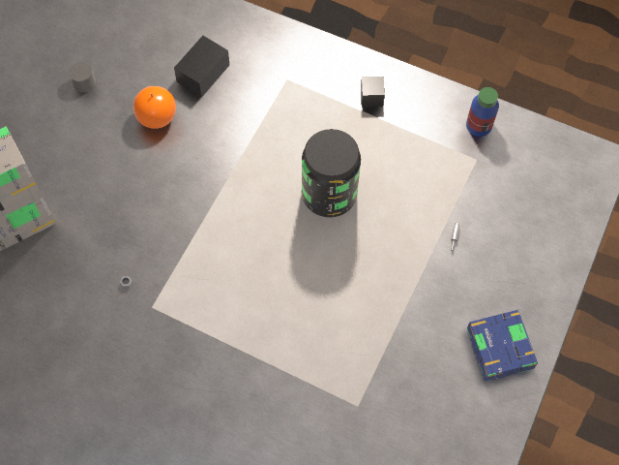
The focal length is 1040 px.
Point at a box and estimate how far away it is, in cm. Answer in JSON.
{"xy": [502, 345], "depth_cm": 149.9}
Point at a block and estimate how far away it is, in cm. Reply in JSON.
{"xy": [372, 91], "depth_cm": 166.7}
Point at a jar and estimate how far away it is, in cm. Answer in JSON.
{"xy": [330, 172], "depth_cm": 149.4}
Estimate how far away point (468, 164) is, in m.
1.655
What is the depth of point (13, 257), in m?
1.581
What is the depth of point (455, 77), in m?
2.727
